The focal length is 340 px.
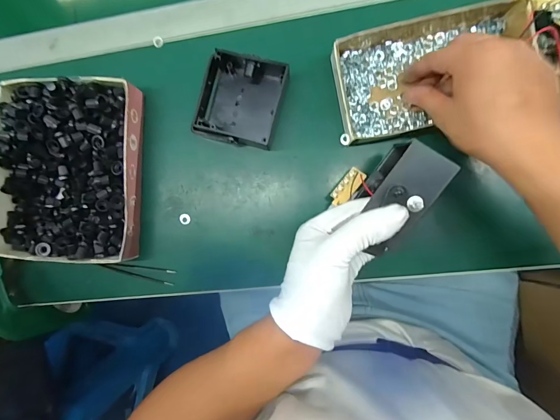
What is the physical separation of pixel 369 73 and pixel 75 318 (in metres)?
0.481

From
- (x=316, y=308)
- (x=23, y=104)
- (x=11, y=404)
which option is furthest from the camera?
(x=11, y=404)

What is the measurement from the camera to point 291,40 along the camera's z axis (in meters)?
0.395

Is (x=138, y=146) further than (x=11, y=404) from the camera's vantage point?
No

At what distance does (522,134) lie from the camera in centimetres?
27.3

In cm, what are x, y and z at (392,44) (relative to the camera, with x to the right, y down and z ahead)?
(11.6, -17.4, 37.1)

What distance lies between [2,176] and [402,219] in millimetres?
424

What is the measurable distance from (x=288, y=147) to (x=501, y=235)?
0.241m

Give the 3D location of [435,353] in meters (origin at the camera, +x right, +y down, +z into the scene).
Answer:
(0.180, 0.167, 0.418)

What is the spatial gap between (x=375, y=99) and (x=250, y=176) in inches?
6.23

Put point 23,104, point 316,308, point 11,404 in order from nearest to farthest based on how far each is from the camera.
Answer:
point 316,308 < point 23,104 < point 11,404

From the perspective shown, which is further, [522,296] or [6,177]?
[522,296]

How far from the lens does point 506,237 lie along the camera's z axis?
37.9 cm

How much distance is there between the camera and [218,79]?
0.383m

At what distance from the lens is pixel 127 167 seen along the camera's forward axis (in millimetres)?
351

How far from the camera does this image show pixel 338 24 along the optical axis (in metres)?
0.395

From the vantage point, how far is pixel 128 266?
0.375 metres

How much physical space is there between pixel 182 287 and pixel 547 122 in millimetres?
369

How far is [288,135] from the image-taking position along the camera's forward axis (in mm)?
384

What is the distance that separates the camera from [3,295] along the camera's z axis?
361mm

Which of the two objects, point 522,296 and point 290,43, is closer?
point 290,43

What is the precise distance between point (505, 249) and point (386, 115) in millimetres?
188

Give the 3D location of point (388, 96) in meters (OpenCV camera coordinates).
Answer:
(0.114, -0.121, 0.378)
